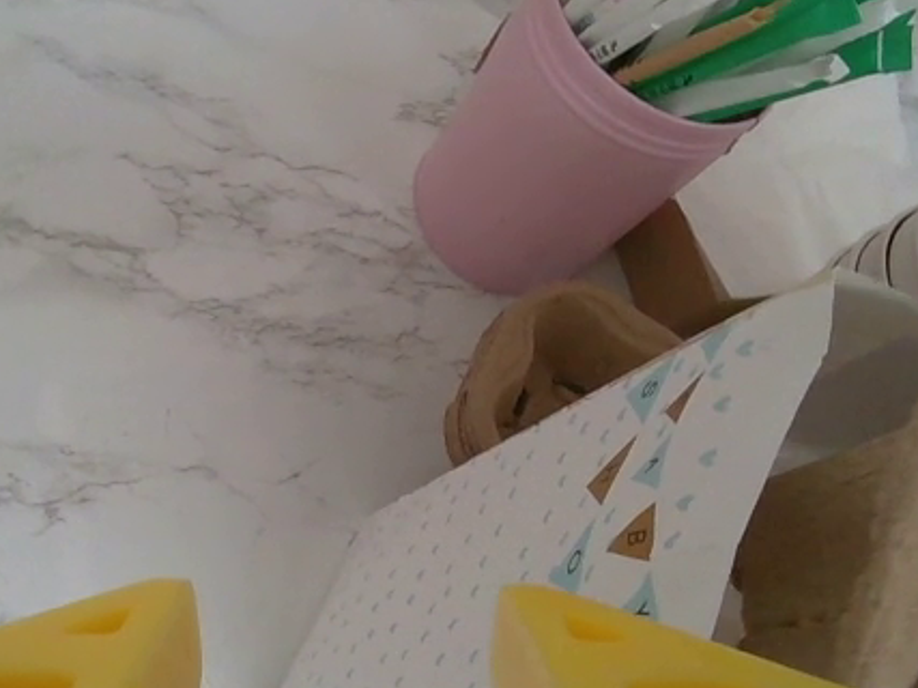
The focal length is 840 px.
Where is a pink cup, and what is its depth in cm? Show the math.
Location: (551, 162)
Endpoints: (470, 90), (635, 224)
Span in the image = √((635 − 470)² + (224 − 90)²) = 213 px
True span ≈ 9.6 cm
Distance = focal length × true span / span in the image = 840 × 9.6 / 213 = 37.9 cm
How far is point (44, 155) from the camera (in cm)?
40.5
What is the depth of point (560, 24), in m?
0.306
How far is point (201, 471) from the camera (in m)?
0.374
